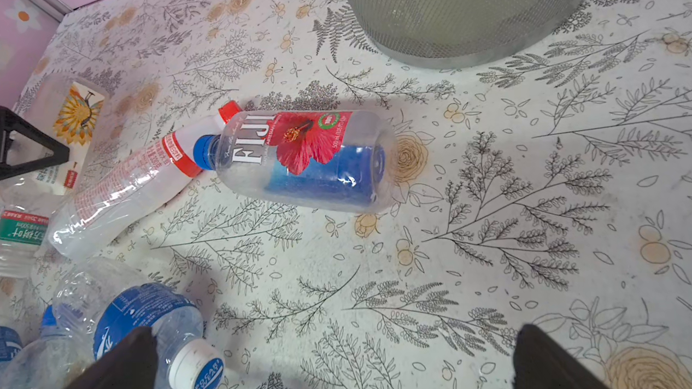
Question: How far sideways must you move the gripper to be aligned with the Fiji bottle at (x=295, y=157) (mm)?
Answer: left by 29

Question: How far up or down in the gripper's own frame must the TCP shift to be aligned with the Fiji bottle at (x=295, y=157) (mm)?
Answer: down by 34

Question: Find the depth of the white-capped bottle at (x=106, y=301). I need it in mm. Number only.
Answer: 283

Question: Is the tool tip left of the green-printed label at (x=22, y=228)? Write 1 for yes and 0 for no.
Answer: 0

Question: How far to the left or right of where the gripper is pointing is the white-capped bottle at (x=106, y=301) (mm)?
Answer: left by 178

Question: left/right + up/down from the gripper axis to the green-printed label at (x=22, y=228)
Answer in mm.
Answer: left by 324, down by 154

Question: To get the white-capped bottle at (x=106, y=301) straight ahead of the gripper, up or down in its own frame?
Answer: down

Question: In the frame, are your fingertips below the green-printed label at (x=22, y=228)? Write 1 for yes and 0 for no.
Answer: 1

